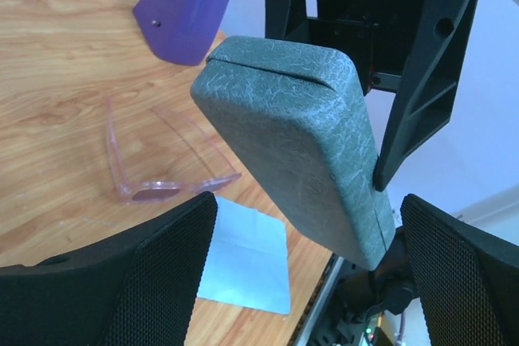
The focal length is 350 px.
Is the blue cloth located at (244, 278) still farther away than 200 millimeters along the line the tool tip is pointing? Nope.
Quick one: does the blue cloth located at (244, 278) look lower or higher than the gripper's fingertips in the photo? The blue cloth located at (244, 278) is lower in the photo.
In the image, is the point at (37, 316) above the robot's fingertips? Nope.
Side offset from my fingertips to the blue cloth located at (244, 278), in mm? I'd say 77 millimeters left.
